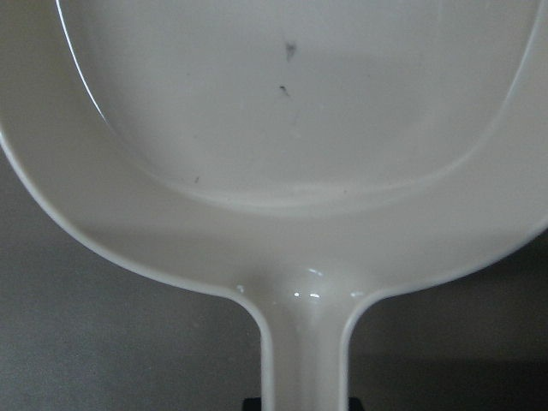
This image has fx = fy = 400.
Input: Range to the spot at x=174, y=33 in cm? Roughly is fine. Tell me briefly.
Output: Somewhere near 17cm.
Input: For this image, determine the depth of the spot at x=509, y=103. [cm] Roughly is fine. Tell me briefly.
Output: Close to 18cm.
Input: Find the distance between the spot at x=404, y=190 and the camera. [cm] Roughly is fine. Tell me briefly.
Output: Roughly 17cm.
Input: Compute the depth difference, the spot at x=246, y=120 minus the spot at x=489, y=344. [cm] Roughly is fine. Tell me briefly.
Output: Roughly -5cm.
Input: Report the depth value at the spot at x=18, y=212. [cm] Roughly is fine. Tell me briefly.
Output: Around 20cm.
